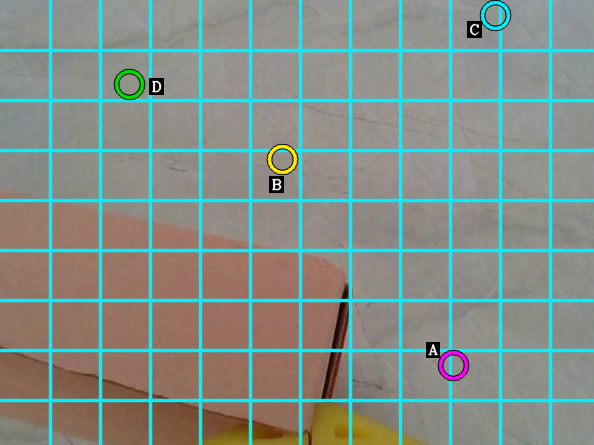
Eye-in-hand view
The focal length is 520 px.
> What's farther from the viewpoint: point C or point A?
point C
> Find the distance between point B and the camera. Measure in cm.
around 23.0 centimetres
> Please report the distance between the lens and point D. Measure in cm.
around 25.0 centimetres
